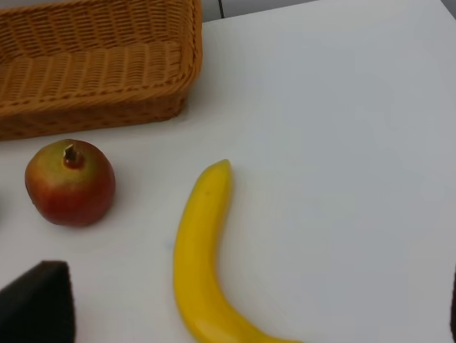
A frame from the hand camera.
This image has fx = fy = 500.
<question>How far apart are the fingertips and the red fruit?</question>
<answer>~12.9 in</answer>
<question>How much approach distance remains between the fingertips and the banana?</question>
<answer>~7.1 in</answer>
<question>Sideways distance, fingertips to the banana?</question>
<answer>0.9 in to the left</answer>
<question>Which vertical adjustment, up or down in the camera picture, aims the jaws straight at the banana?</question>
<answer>down</answer>
